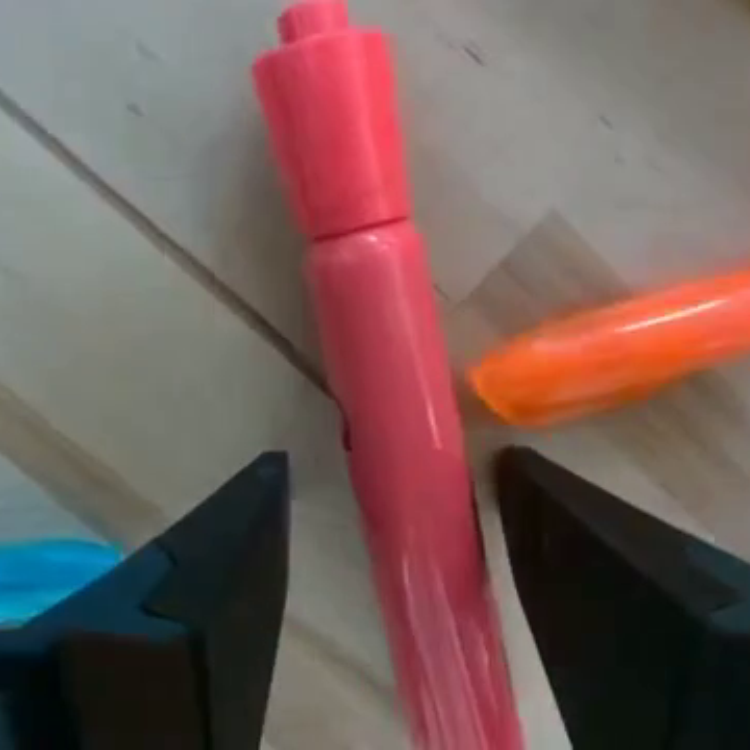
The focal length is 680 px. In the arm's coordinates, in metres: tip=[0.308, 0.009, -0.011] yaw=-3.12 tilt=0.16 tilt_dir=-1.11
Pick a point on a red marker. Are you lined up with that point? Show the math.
Red marker: at (378, 398)
Going straight down, the gripper lands at: (409, 484)
Gap right in the picture: about -0.006 m
Gap up in the picture: about 0.018 m
Picture right, in the arm's axes = (cos(yaw), sin(yaw)) = (cos(-3.12), sin(-3.12)) = (-1.000, -0.022)
Picture up, in the arm's axes = (-sin(yaw), cos(yaw)) = (0.022, -1.000)
Move = gap right * picture right + gap up * picture up = -0.006 * (-1.000, -0.022) + 0.018 * (0.022, -1.000) = (0.006, -0.018) m
Target = tip + move = (0.308, 0.009) + (0.006, -0.018) = (0.314, -0.009) m
Distance to move = sqrt(0.006^2 + (-0.018)^2) = 0.019 m
Lined up (within 0.02 m)? 0.019 < 0.02, so yes
